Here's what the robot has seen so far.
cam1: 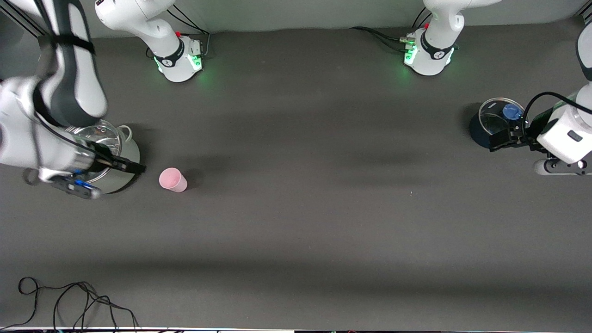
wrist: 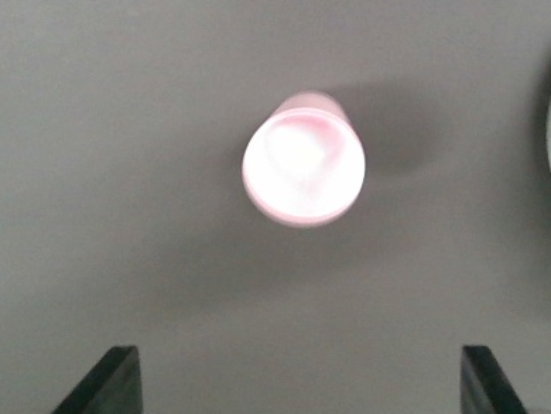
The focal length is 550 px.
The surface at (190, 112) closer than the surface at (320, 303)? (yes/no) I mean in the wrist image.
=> yes
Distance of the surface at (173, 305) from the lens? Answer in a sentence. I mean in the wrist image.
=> I'd estimate 50.6 cm.
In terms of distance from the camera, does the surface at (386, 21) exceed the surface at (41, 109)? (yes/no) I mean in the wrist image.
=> no
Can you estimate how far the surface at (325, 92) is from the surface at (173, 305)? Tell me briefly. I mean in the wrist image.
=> Best guess: 23.8 cm.
